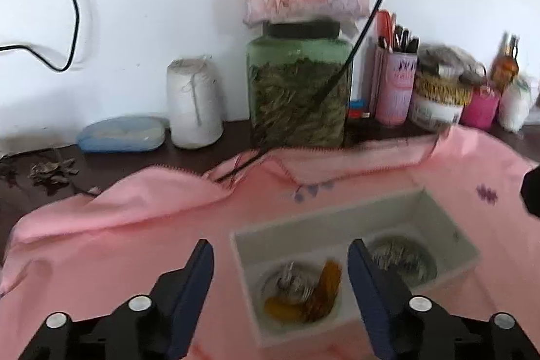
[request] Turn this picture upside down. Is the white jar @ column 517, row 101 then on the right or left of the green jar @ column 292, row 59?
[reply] Left
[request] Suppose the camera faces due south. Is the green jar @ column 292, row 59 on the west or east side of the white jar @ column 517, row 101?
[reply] East
